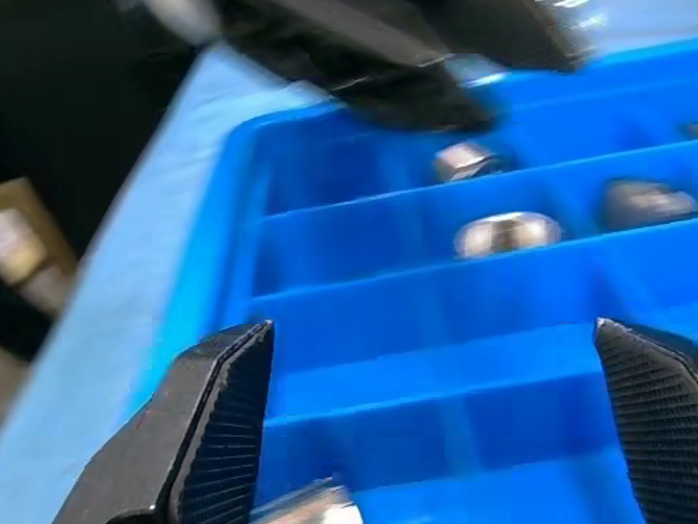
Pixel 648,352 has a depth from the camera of 3.2 inches.
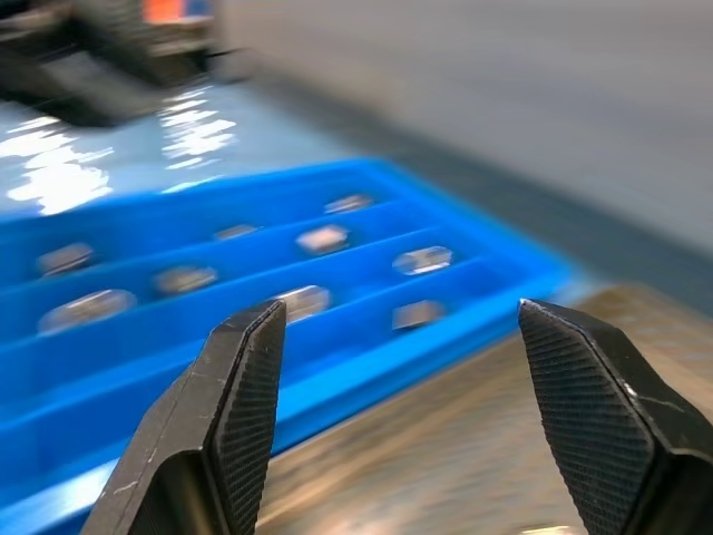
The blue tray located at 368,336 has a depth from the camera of 10.2 inches.
